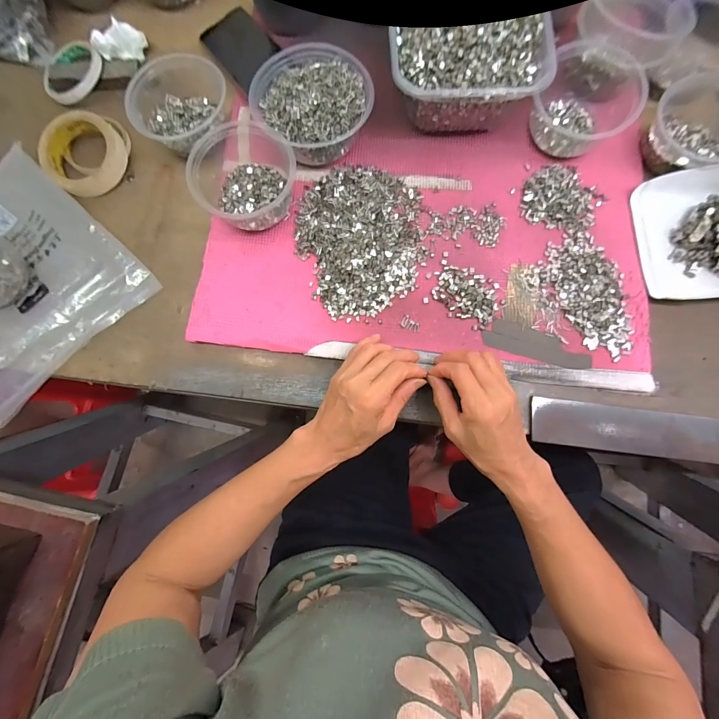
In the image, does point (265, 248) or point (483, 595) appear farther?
point (483, 595)

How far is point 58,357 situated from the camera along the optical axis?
39.5 cm

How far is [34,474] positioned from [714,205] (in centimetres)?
108.4

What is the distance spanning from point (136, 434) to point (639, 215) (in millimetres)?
1139

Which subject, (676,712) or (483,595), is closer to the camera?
(676,712)

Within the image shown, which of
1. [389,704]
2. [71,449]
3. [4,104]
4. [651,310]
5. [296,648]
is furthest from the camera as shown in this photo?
[71,449]

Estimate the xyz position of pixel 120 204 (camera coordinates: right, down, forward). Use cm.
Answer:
(-30.3, -19.7, 43.2)

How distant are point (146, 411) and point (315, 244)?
761 mm

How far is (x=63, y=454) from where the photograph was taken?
2.161 ft

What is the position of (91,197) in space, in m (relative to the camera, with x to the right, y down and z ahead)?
(-0.335, -0.203, 0.425)

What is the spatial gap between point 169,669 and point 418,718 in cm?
15.8

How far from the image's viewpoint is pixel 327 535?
0.532m

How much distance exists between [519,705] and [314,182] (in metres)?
0.524

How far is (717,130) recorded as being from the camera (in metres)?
0.445

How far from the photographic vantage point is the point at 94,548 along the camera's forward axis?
1.378ft

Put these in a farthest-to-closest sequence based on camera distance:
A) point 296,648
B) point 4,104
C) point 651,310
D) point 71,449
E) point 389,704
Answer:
point 71,449 → point 4,104 → point 651,310 → point 296,648 → point 389,704

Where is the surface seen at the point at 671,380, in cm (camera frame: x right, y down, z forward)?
(35.3, 2.3, 38.4)

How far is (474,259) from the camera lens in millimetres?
402

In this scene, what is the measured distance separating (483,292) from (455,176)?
0.156 m

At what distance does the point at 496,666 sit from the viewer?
25.4 cm

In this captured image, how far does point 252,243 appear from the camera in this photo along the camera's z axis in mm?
412

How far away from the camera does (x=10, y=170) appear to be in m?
0.413

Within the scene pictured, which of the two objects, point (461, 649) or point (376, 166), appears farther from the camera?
point (376, 166)
